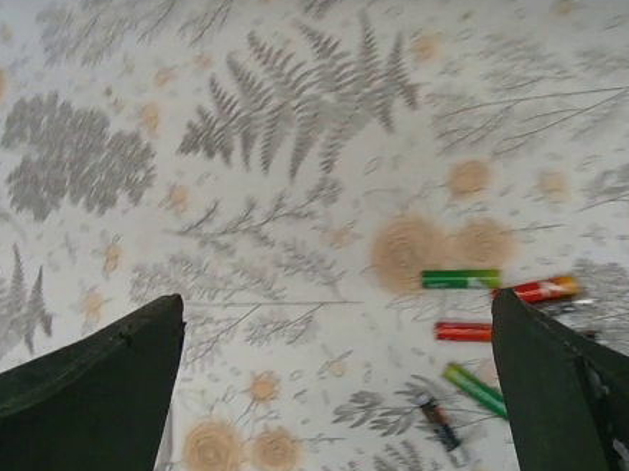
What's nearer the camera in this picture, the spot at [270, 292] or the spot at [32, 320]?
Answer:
spot at [270, 292]
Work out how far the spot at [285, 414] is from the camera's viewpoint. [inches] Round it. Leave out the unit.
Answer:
13
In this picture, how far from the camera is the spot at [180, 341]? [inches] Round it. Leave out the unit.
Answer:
6
